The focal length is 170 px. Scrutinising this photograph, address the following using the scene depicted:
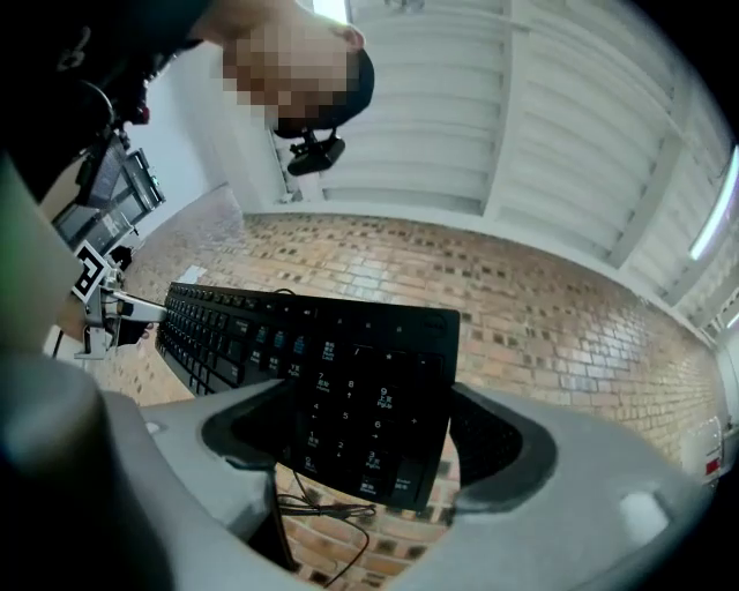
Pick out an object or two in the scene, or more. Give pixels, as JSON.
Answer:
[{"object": "thin cable", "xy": [303, 508]}]

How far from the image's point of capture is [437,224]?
1.02m

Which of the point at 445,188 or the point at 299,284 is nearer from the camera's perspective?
the point at 299,284

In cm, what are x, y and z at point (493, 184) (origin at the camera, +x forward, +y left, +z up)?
(91.2, -83.6, 77.4)

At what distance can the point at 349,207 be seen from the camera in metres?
1.26

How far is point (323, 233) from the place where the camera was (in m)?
1.03

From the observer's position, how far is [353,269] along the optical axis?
79.4cm

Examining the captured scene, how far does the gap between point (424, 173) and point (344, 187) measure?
73.3 cm

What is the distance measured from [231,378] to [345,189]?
1.77 m

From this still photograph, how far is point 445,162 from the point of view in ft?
3.46

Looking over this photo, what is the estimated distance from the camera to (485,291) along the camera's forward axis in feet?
2.17

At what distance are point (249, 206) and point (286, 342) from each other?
1984 millimetres

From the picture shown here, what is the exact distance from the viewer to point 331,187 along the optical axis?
1512 millimetres

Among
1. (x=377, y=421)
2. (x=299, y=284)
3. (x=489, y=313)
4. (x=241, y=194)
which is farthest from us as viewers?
(x=241, y=194)

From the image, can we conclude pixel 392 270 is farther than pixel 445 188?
No

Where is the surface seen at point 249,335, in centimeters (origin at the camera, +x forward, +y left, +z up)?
(11.6, 9.1, -2.8)

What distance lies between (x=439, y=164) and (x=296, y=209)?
1219 mm

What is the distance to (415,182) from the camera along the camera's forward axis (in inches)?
49.56
